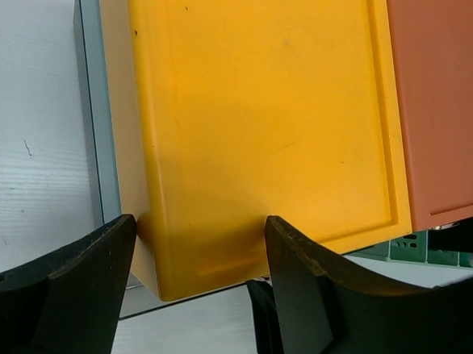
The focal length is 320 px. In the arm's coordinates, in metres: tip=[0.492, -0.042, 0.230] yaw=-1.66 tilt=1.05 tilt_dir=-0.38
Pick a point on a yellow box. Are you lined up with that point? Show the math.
Yellow box: at (253, 95)
Going straight down, the gripper lands at: (199, 221)
Gap right in the picture ≈ 0.018 m
Gap up in the picture ≈ 0.059 m
Picture right, in the arm's axes = (cos(yaw), sin(yaw)) = (cos(-1.66), sin(-1.66)) = (-0.089, -0.996)
Picture up, in the arm's axes = (-sin(yaw), cos(yaw)) = (0.996, -0.089)
Move = gap right × picture right + gap up × picture up = 0.018 × (-0.089, -0.996) + 0.059 × (0.996, -0.089) = (0.057, -0.023) m
New position = tip + move = (0.492, -0.042) + (0.057, -0.023) = (0.549, -0.065) m
Length of the move = √(0.057² + (-0.023)²) = 0.061 m
Lined up (within 0.02 m)? 0.061 ≥ 0.02, so no
